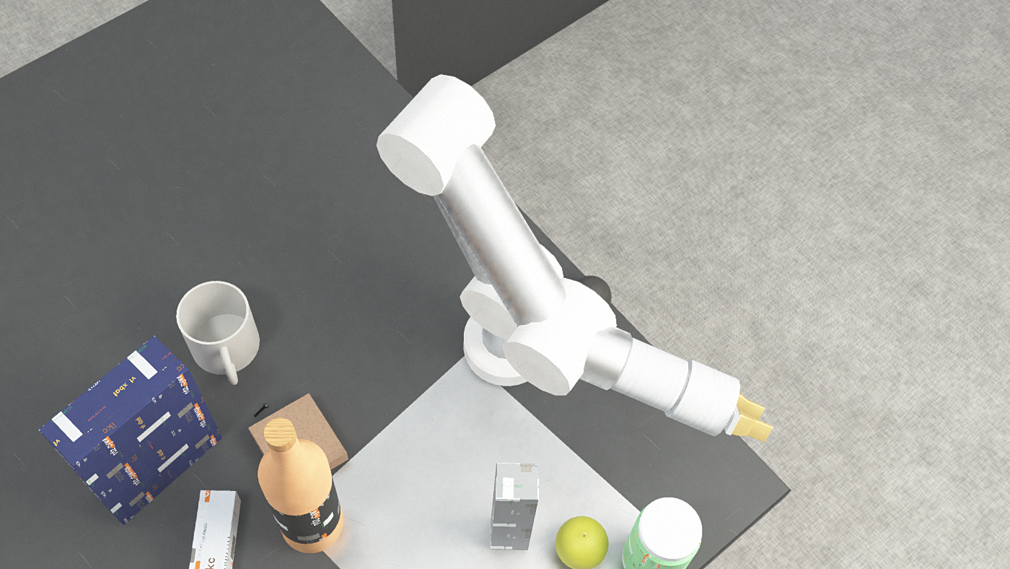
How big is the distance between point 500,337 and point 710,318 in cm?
100.2

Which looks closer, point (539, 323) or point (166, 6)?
point (539, 323)

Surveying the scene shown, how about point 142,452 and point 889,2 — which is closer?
point 142,452

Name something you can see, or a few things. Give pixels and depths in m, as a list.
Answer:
- box (135,429): 1.251 m
- mug (216,323): 1.514 m

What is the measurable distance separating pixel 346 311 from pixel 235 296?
152mm

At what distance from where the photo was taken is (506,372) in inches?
57.52

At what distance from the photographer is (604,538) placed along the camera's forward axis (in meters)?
1.347

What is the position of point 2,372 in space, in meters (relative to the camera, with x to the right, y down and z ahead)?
(-0.650, 0.113, 1.472)

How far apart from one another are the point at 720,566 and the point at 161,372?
3.949ft

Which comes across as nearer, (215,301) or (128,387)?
(128,387)

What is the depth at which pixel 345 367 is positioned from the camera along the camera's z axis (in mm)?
1494

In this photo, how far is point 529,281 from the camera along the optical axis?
1193 millimetres

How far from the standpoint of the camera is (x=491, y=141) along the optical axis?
251.5 centimetres

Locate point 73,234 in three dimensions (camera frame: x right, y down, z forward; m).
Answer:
(-0.598, -0.069, 1.575)

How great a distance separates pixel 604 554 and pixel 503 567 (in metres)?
0.125

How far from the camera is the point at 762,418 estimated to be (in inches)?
87.47

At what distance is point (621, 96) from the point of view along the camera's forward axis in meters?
2.590

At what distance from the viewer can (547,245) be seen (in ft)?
5.239
